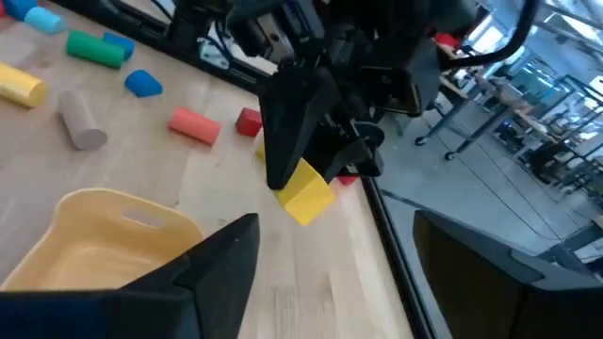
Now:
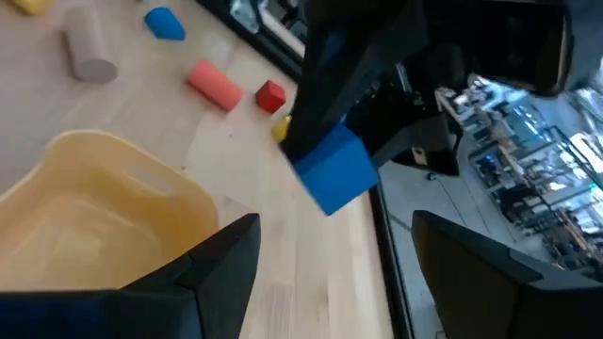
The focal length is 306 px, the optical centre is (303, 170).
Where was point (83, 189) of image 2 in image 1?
[92, 237]
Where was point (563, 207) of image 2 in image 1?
[600, 155]
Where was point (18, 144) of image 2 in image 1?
[37, 213]
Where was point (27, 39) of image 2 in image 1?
[32, 127]
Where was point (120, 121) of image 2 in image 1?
[116, 175]
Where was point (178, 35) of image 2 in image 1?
[156, 90]
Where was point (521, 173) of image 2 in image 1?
[544, 132]
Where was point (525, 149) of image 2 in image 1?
[544, 105]
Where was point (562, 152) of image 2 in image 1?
[585, 98]
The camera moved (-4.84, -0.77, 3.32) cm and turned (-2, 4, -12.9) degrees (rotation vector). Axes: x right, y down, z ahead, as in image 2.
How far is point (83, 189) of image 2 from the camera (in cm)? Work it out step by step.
Same point in image 1: (92, 237)
Lens distortion: small
Without the rotation = (92, 237) rotated by (2, -4, 12.9) degrees = (51, 176)
Disparity in x = 51 - 83 = -32 px
Pixels from centre = 51 - 303 = -252 px
Depth = (focal length * move right - pixels from centre * move ahead) / disparity = (306 * (-4.84) - (-252) * 3.32) / (-32) = (-1481.04 - (-836.64)) / (-32) = -644.4 / (-32) = 20.1 cm
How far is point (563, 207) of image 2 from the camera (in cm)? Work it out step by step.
Same point in image 1: (600, 155)
Lens distortion: small
Without the rotation = (600, 155) rotated by (2, -4, 12.9) degrees = (558, 206)
Disparity in x = 558 - 563 = -5 px, too small to triangulate
Depth by eye ≈ 415.9 cm
